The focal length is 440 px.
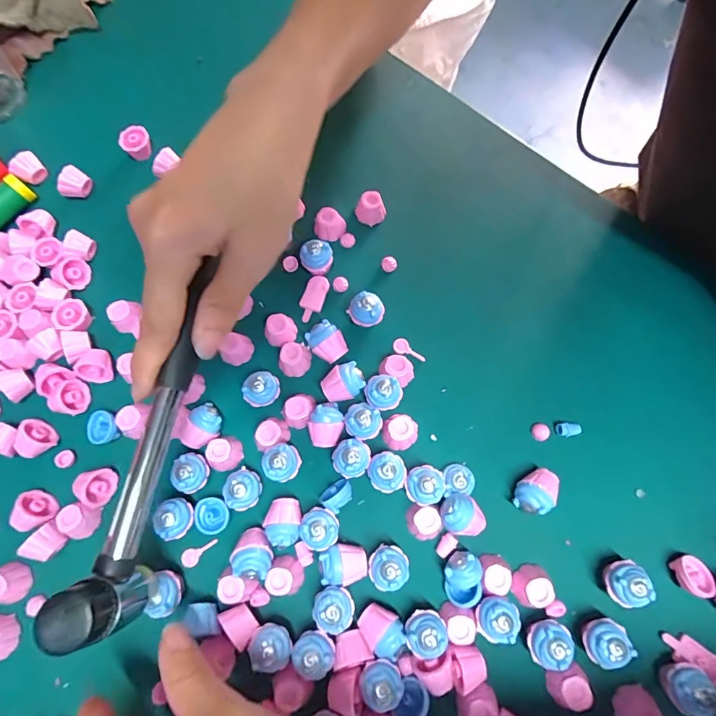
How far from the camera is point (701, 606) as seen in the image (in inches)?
9.03

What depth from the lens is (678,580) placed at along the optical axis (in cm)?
23.1

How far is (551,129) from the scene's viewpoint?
1223mm

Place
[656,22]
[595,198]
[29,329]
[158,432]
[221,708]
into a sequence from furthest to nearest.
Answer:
[656,22]
[595,198]
[29,329]
[158,432]
[221,708]

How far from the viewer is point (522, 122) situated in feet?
4.12

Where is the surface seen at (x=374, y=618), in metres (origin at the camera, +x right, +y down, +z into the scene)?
(0.008, 0.129, 0.220)

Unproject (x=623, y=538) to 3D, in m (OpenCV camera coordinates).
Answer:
(0.144, 0.098, 0.241)

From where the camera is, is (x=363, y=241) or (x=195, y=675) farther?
(x=363, y=241)

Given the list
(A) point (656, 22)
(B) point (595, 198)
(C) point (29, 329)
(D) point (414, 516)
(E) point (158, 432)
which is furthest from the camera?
(A) point (656, 22)

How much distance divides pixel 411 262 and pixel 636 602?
0.726ft

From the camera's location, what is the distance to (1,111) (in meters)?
0.34

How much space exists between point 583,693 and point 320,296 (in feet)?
0.81

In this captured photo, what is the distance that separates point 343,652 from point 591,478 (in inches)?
6.36

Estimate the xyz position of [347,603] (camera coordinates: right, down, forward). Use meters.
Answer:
(-0.005, 0.122, 0.221)

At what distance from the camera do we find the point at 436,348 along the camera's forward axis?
0.904ft

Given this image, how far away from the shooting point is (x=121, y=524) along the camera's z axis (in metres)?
0.19

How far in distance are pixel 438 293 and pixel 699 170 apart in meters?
0.14

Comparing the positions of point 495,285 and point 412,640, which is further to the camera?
point 495,285

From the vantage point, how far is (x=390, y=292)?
0.942 feet

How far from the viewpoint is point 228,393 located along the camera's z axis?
0.27m

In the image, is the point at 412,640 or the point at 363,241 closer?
the point at 412,640

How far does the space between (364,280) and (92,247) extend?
18.1cm

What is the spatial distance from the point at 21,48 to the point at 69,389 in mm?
287
